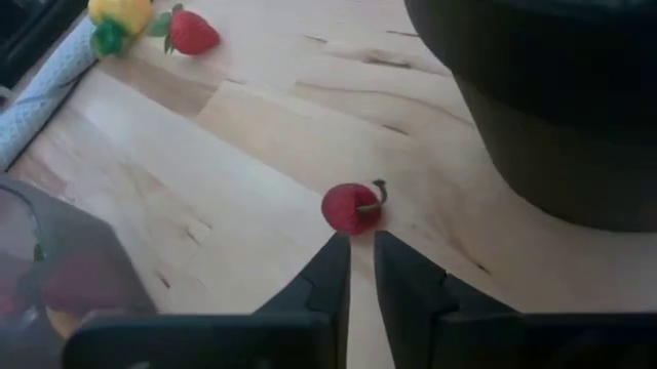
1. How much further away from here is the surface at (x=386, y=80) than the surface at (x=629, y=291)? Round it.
7 cm
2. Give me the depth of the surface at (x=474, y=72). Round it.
6 cm
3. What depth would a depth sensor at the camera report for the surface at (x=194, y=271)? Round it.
17 cm
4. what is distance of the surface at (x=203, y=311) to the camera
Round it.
16 cm
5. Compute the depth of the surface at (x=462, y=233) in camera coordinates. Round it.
12 cm
